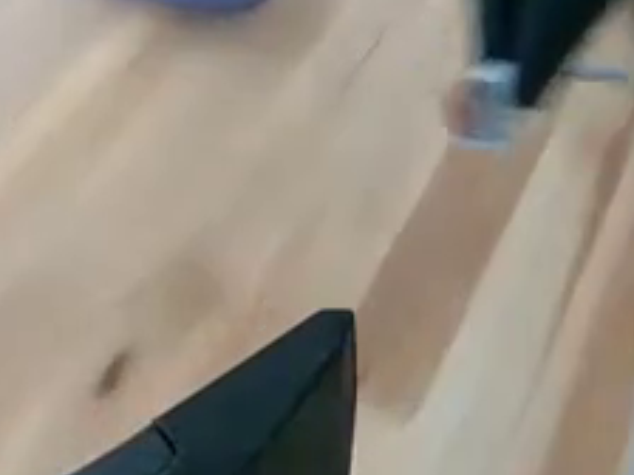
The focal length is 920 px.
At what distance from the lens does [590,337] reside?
0.41 metres

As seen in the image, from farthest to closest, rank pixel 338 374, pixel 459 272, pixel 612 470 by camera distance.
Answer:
pixel 459 272 > pixel 612 470 > pixel 338 374

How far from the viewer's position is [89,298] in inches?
15.47

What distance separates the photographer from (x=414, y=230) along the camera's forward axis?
0.43 m

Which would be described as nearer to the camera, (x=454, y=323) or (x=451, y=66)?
(x=454, y=323)

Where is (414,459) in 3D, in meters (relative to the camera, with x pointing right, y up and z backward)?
(0.041, -0.090, -0.374)

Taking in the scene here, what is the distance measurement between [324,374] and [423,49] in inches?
16.72

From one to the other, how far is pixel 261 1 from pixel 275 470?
44.0cm

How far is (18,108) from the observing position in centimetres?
43.6

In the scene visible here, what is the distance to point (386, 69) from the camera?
481 mm

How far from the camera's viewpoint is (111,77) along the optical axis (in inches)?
17.78

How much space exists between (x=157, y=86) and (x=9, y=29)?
0.07m

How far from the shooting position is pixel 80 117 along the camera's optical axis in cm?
43.8

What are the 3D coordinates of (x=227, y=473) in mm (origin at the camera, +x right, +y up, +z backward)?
(-6, -17, -68)

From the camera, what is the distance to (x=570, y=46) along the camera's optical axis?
0.23m

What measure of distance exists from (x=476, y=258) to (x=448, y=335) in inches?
1.71

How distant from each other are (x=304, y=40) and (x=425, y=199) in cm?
11.1

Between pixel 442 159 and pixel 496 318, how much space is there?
0.09 meters

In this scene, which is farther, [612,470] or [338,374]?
[612,470]

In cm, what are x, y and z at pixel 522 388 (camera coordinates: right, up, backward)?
(9.0, -6.6, -39.7)

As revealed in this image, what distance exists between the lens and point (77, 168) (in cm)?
42.4

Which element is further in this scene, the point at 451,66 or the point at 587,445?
the point at 451,66

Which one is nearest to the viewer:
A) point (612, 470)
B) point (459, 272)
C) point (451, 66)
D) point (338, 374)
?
point (338, 374)
